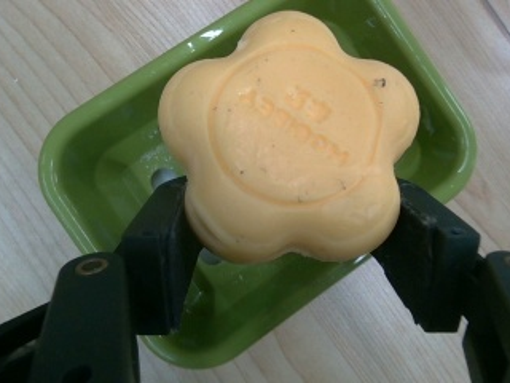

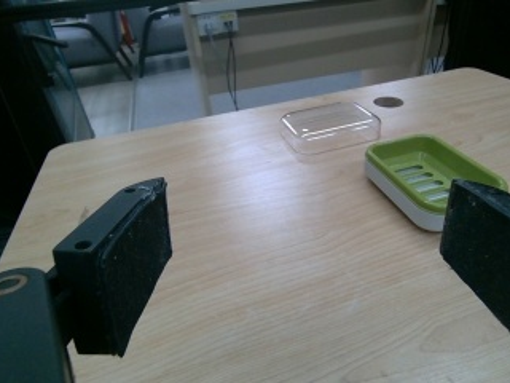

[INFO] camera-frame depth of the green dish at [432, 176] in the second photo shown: 38 centimeters.
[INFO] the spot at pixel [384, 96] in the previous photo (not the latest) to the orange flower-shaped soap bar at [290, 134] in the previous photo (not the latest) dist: 2 centimeters.
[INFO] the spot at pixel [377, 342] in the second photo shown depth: 24 centimeters.
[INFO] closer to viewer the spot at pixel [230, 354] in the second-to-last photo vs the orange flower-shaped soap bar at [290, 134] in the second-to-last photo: The orange flower-shaped soap bar at [290, 134] in the second-to-last photo.
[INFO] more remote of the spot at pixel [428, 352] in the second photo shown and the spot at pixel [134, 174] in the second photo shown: The spot at pixel [134, 174] in the second photo shown.
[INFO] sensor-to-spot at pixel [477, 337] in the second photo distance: 23 centimeters.
